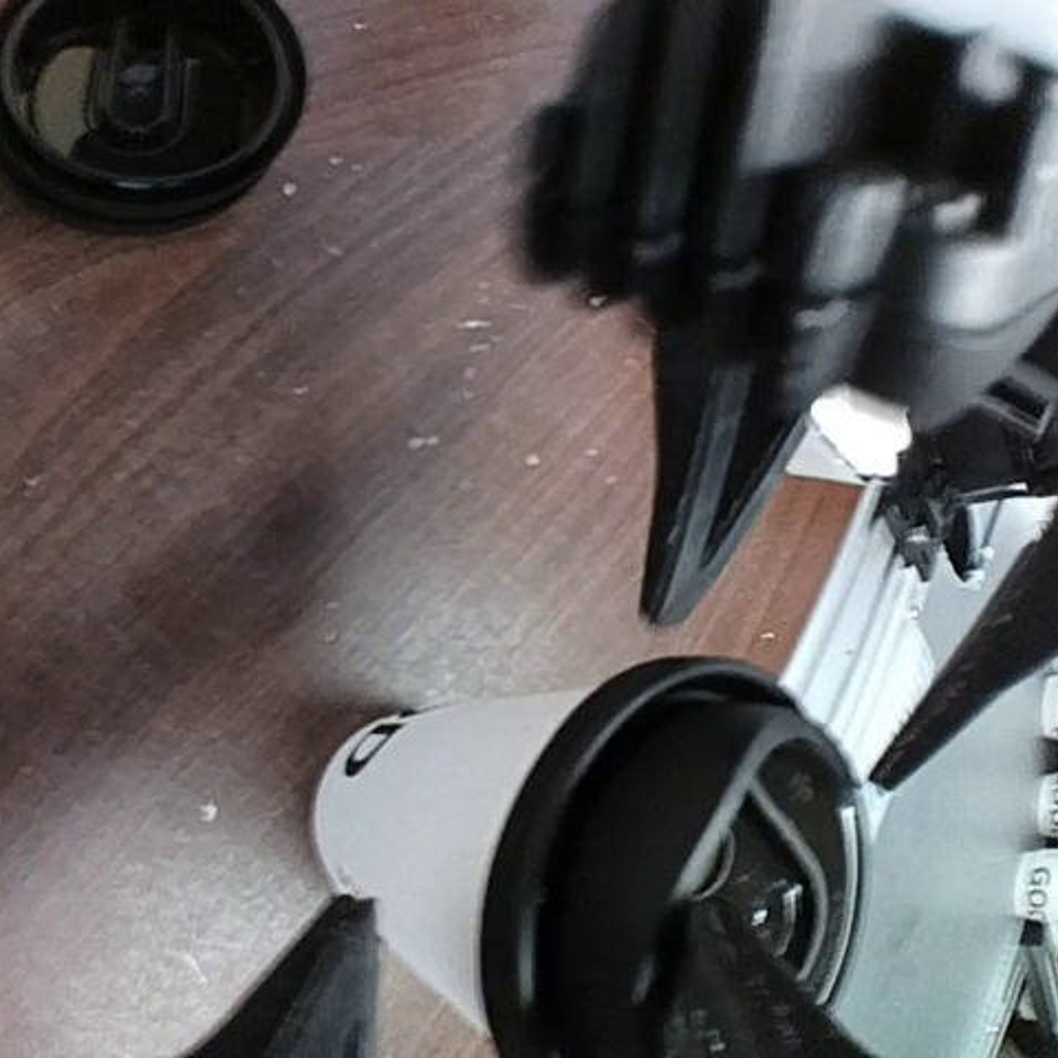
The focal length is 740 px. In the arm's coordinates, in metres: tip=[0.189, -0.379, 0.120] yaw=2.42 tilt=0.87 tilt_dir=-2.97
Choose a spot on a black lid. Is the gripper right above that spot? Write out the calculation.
Black lid: at (135, 115)
Where the gripper would land: (523, 931)
Offset right in the image ≈ -0.070 m
Offset up in the image ≈ 0.178 m
Image right, in the arm's axes = (cos(yaw), sin(yaw)) = (cos(2.42), sin(2.42)) = (-0.751, 0.661)
Image up, in the arm's axes = (-sin(yaw), cos(yaw)) = (-0.661, -0.751)
Move = offset right · image right + offset up · image up = -0.070 · (-0.751, 0.661) + 0.178 · (-0.661, -0.751) = (-0.065, -0.180) m
Target = tip + move = (0.189, -0.379) + (-0.065, -0.180) = (0.124, -0.559) m
Length of the move = √((-0.065)² + (-0.180)²) = 0.191 m
Lined up (within 0.02 m)? 0.191 ≥ 0.02, so no
